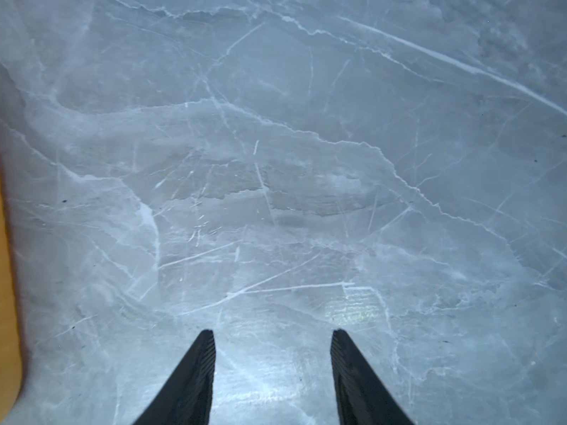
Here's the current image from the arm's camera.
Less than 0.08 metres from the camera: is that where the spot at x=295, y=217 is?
No.
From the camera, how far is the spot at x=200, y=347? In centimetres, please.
~8.2 centimetres.
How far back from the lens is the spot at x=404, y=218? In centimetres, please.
~19.1 centimetres.
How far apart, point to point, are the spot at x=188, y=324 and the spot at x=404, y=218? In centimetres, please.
~18.8 centimetres.
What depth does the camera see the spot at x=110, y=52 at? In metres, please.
~0.207 metres.
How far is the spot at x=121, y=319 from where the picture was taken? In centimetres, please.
~19.1 centimetres.
